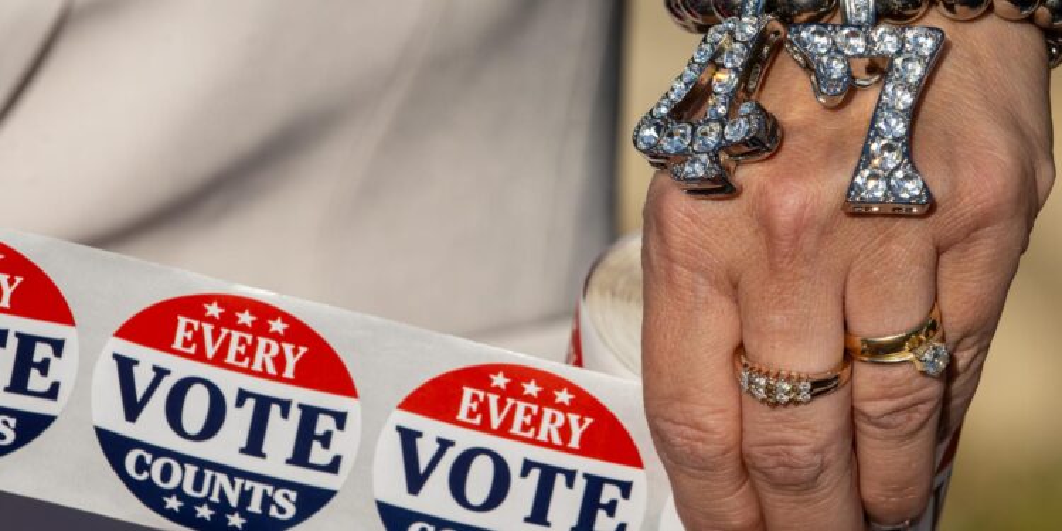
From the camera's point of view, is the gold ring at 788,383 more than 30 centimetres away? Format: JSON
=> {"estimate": true}
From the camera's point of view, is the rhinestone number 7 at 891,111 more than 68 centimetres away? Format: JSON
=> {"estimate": false}
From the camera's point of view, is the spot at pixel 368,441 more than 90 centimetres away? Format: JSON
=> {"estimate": false}
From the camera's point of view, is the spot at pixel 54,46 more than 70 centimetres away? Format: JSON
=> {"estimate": false}
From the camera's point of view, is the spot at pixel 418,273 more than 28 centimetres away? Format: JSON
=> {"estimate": true}
